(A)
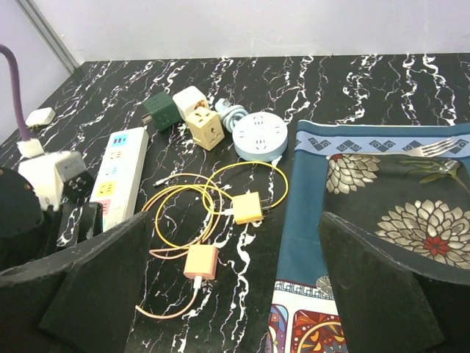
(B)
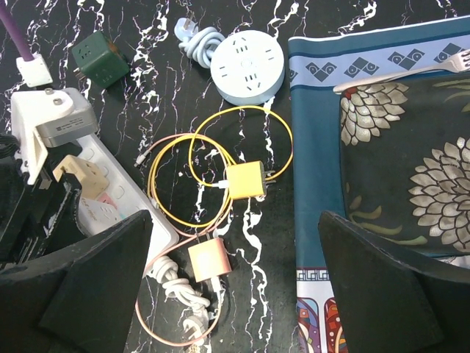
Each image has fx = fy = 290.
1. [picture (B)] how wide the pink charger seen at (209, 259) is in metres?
Roughly 0.043 m.
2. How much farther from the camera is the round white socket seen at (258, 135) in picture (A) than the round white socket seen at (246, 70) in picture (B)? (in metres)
0.139 m.
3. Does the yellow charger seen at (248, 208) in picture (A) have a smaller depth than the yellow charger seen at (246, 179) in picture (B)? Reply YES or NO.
NO.
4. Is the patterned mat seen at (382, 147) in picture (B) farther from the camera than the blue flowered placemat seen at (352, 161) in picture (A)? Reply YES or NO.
NO.
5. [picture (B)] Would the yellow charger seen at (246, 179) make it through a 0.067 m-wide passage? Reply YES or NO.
YES.
